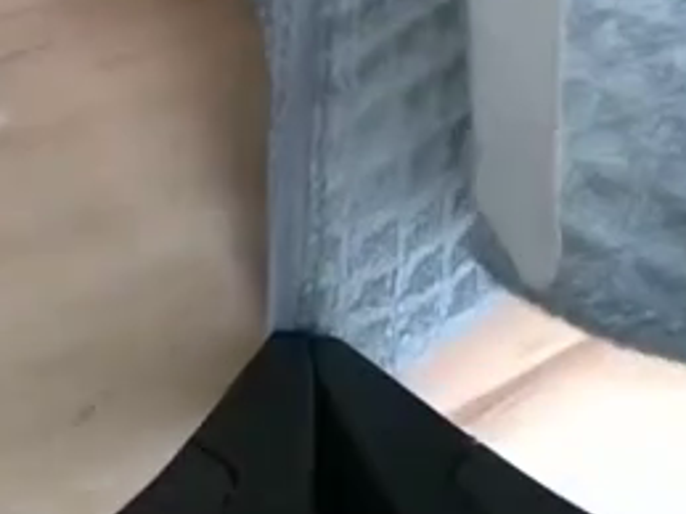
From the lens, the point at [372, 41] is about 9.8 centimetres away.
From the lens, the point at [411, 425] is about 8.1 centimetres away.
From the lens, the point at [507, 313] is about 13.5 centimetres away.
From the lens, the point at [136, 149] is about 8.4 centimetres away.
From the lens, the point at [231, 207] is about 9.4 centimetres away.
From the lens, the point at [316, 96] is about 9.6 centimetres away.
